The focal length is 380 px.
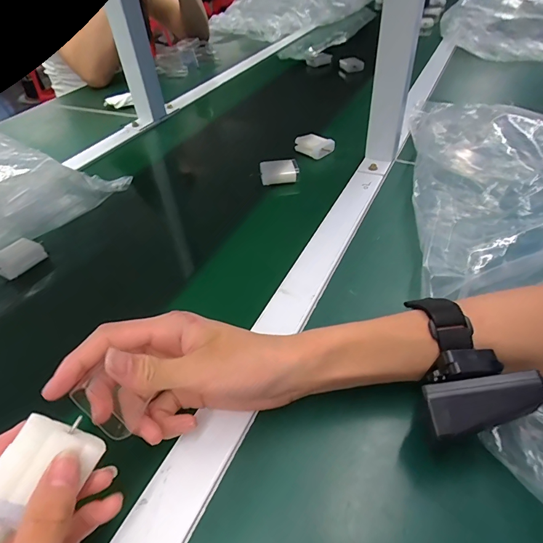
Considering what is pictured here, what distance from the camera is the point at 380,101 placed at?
1.595ft

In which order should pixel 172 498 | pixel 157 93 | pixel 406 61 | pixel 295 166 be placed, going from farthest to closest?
pixel 157 93 > pixel 295 166 > pixel 406 61 > pixel 172 498

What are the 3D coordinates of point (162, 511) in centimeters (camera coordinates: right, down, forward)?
(-6.8, 15.1, 23.7)

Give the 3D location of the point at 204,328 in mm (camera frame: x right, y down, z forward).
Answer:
(-43, 37, 245)

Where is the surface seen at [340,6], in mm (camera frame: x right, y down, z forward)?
(220, -842, 1199)

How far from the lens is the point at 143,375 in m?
0.219

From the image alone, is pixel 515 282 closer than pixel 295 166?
Yes

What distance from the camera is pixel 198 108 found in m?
1.228

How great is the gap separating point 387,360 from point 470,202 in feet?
0.945

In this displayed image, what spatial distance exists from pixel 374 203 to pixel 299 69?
0.630 meters

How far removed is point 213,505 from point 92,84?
959 millimetres

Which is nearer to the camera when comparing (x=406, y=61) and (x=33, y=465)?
(x=33, y=465)

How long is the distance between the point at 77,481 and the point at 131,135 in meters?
0.629

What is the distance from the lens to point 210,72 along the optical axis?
3.552ft

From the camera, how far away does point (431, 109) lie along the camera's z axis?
0.648 meters

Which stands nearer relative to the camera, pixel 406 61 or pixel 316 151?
pixel 406 61

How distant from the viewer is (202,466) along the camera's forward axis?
25.5cm

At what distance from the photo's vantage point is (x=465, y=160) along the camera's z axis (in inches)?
20.66

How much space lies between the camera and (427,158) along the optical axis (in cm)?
51.7

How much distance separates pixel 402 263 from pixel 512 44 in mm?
893

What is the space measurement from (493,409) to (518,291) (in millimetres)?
104

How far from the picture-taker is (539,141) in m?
0.416

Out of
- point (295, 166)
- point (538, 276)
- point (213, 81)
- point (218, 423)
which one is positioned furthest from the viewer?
point (213, 81)
